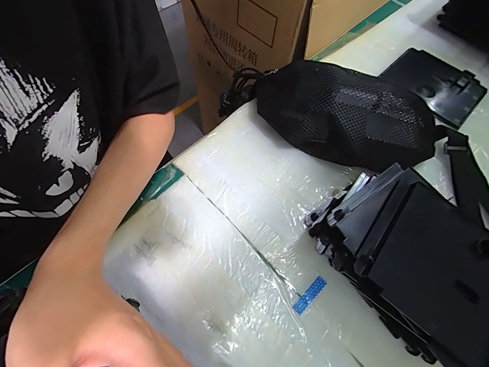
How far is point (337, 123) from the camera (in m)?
0.29
